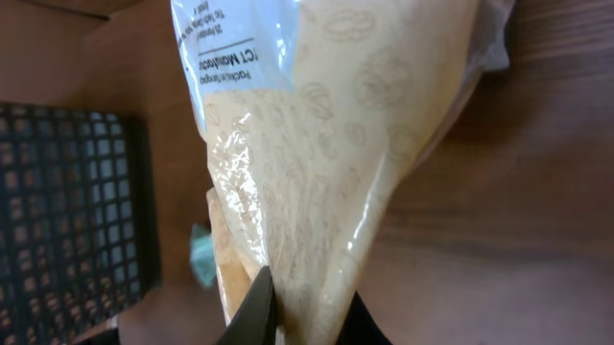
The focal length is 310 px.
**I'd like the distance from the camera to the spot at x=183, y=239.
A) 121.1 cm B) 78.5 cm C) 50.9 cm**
C) 50.9 cm

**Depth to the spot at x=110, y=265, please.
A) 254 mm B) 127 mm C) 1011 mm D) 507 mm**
D) 507 mm

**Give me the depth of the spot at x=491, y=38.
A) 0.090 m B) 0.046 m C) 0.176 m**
C) 0.176 m

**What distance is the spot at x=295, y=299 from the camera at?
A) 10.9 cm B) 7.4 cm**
B) 7.4 cm

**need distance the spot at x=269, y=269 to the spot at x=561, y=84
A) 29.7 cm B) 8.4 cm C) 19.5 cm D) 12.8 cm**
C) 19.5 cm

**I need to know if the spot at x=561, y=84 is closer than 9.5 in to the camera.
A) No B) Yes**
B) Yes

